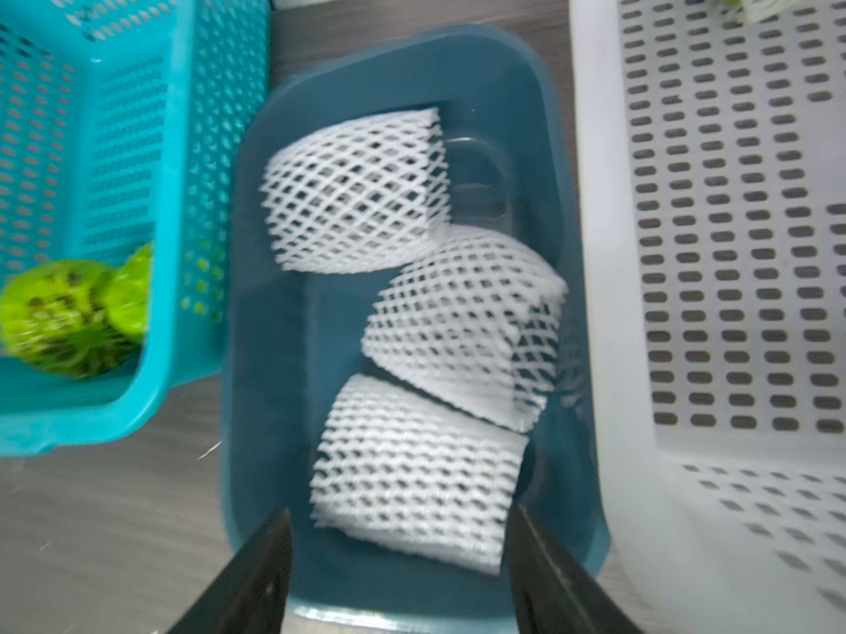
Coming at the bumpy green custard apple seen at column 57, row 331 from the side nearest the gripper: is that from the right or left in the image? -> right
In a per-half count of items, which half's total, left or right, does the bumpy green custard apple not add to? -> right
